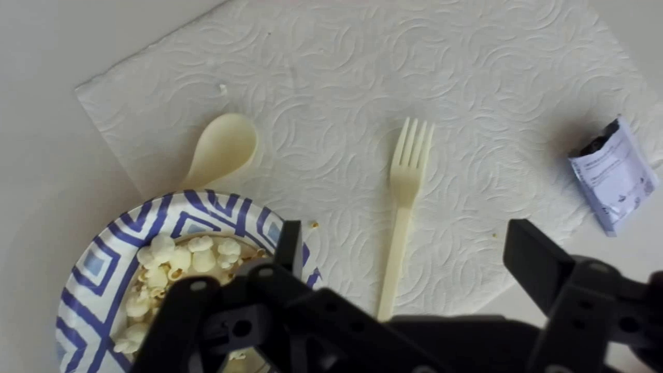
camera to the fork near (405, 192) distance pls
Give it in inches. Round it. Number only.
10
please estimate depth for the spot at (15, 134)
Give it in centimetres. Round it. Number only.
25
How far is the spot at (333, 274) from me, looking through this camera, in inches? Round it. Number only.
10
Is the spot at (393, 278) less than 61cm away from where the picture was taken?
yes
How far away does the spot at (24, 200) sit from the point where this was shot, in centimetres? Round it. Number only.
25
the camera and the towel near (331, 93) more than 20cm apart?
yes
